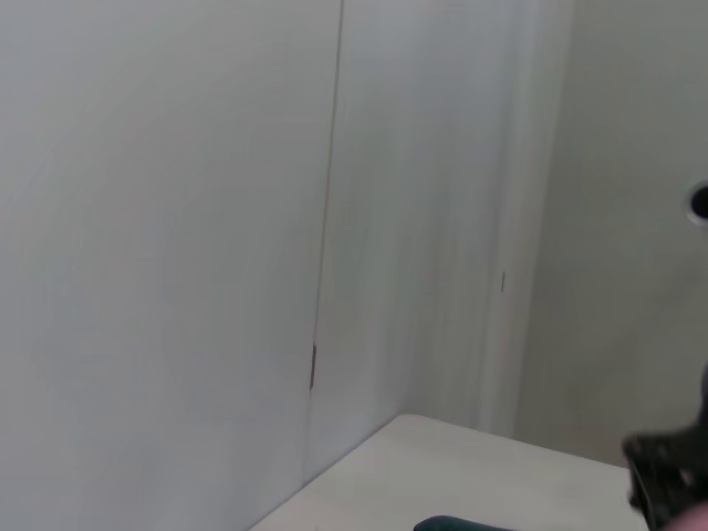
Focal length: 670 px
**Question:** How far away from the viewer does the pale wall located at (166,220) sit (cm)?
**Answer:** It's about 42.5 cm away.

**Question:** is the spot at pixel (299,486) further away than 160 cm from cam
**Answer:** no

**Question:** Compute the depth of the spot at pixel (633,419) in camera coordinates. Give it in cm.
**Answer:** About 150.9 cm from the camera.

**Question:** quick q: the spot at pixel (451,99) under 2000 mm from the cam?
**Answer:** yes

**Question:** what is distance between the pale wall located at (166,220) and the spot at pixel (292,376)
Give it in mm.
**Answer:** Approximately 235 mm.

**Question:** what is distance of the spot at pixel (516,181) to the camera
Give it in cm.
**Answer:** It's about 124.4 cm away.

